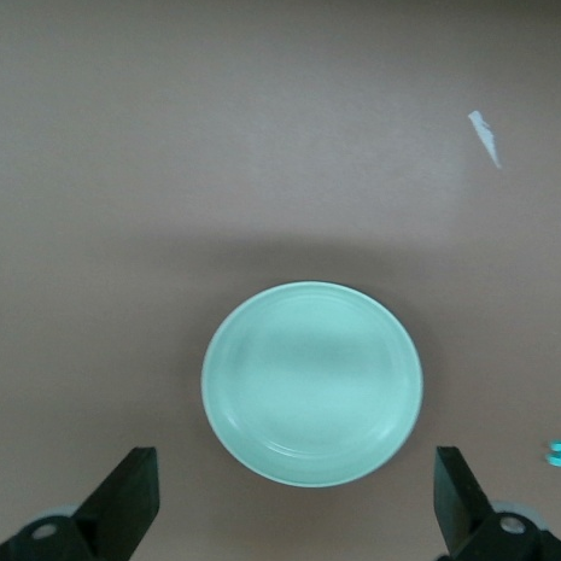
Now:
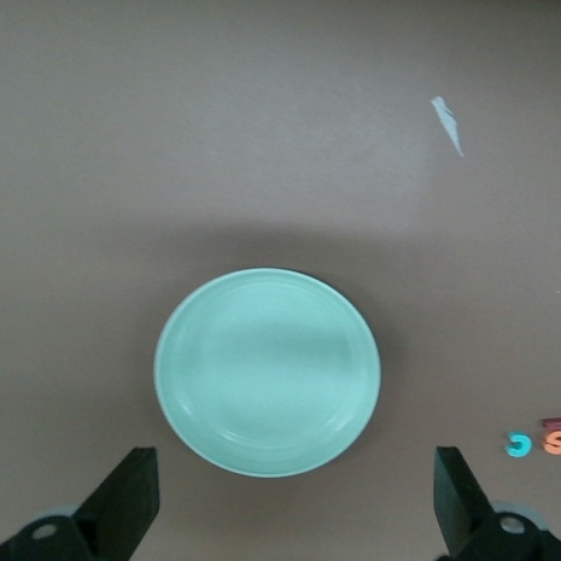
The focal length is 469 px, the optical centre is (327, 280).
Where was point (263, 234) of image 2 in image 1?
[305, 248]
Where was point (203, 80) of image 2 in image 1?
[247, 101]
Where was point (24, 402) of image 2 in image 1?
[75, 415]
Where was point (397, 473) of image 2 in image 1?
hidden
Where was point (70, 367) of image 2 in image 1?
[119, 380]
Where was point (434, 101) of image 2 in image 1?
[472, 116]
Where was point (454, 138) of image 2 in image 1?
[491, 151]
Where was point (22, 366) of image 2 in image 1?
[73, 379]
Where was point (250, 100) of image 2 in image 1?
[292, 119]
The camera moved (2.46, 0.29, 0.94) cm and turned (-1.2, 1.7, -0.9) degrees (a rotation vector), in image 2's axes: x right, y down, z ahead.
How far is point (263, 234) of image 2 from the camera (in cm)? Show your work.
Same point in image 1: (305, 248)
Lens distortion: small
Corrected for the turn = (305, 248) rotated by (1.2, -1.7, 0.9) degrees = (292, 238)
Disparity in x = 292 − 263 = 29 px
Pixels from centre = 292 − 327 = -35 px
Depth = (focal length × move right − pixels from centre × move ahead) ÷ disparity = (469 × 2.46 − (-35) × 0.94) ÷ 29 = (1153.74 − (-32.9)) ÷ 29 = 1186.64 ÷ 29 = 40.9 cm
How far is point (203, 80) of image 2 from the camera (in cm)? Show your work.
Same point in image 1: (247, 101)
Lens distortion: small
Corrected for the turn = (247, 101) rotated by (1.2, -1.7, 0.9) degrees = (235, 87)
Disparity in x = 235 − 203 = 32 px
Pixels from centre = 235 − 327 = -92 px
Depth = (focal length × move right − pixels from centre × move ahead) ÷ disparity = (469 × 2.46 − (-92) × 0.94) ÷ 32 = (1153.74 − (-86.48)) ÷ 32 = 1240.22 ÷ 32 = 38.8 cm
